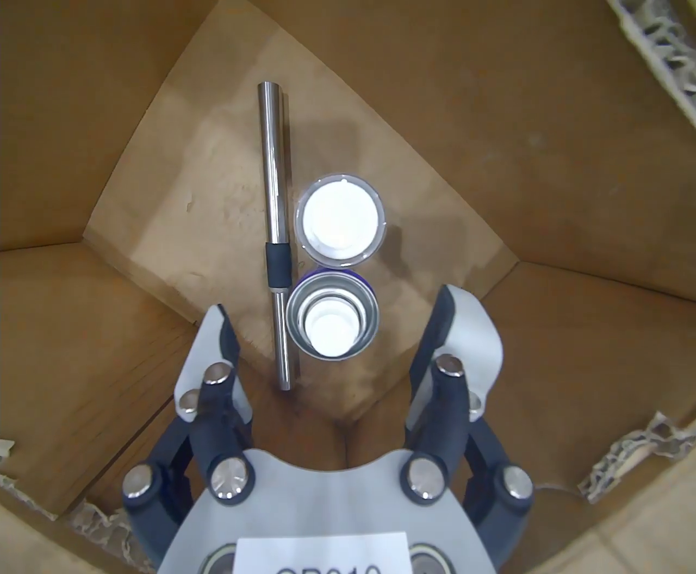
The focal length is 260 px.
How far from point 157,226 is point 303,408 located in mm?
194

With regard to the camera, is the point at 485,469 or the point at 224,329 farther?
the point at 224,329

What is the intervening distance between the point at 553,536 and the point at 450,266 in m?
0.163

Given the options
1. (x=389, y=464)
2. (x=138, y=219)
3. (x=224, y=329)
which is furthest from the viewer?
(x=138, y=219)

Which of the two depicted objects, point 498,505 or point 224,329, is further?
point 224,329

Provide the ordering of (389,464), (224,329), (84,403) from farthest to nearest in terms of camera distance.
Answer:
(84,403) > (224,329) > (389,464)

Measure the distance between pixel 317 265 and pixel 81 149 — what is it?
0.179 meters

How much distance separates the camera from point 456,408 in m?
0.071

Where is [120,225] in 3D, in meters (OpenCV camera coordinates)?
(-0.173, -0.044, 0.202)

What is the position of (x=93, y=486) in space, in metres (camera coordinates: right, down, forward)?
(-0.109, 0.091, 0.107)

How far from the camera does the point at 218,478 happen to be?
0.055 metres

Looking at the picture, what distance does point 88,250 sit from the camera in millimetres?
209

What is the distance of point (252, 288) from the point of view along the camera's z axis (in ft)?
0.704

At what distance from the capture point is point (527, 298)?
0.172 m

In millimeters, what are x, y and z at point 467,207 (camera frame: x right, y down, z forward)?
(97, -55, 196)

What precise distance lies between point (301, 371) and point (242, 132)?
0.644 feet

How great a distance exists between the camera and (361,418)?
241 mm

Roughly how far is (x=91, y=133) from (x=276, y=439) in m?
0.247

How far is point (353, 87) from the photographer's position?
0.172 metres

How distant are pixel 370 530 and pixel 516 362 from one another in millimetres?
134

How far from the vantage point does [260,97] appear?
172 millimetres

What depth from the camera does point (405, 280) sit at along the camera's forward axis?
0.213 metres

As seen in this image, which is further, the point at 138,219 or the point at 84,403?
the point at 138,219
